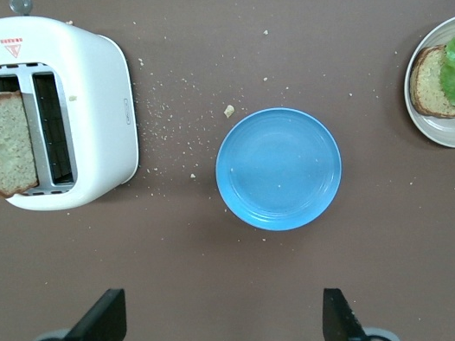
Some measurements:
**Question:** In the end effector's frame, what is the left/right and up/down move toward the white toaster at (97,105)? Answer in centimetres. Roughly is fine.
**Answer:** 17 cm left, then 12 cm up

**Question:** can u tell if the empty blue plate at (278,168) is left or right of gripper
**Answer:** Right

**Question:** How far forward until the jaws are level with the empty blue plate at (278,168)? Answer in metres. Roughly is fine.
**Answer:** 0.39 m

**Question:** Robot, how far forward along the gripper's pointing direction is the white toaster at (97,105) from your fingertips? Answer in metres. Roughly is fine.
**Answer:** 0.24 m

